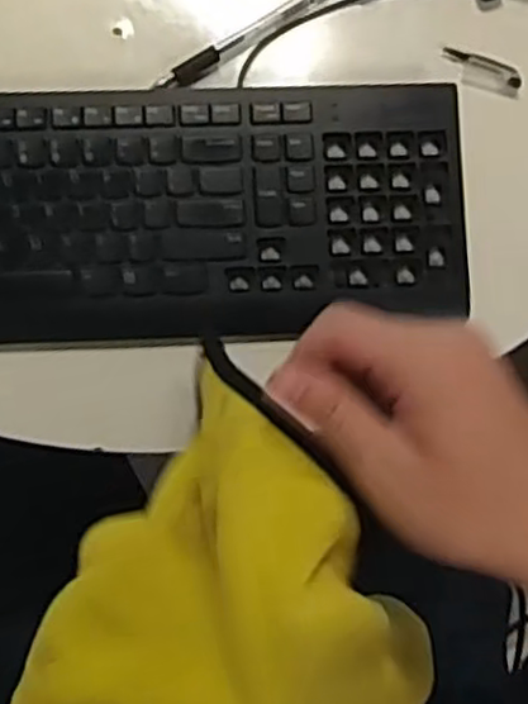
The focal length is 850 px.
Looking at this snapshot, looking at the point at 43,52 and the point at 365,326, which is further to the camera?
the point at 43,52

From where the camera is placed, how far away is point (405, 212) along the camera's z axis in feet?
1.694

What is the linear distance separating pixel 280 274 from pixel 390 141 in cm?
10.4

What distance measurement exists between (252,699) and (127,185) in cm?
28.5

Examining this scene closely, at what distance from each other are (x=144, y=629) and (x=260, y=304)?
204 mm

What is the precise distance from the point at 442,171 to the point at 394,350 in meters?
0.202

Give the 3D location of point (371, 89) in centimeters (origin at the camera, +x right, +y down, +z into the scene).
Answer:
(6.4, -15.7, 51.6)

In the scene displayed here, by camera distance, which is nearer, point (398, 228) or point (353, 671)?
point (353, 671)

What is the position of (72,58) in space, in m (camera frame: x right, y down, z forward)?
(-0.114, -0.174, 0.498)

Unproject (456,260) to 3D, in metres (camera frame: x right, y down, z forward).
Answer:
(0.113, -0.054, 0.517)

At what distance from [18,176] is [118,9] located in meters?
0.123

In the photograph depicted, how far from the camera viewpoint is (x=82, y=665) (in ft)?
1.269

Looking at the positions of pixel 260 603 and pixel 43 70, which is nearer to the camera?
pixel 260 603

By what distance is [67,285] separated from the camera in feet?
1.573

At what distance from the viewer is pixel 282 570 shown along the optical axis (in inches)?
13.70

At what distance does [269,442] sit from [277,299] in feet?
0.519

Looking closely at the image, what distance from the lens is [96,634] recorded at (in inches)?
15.28

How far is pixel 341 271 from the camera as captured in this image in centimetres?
51.0

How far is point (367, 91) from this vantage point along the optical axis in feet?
1.692

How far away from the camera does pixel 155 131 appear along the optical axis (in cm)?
49.1

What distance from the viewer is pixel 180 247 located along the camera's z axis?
488 mm
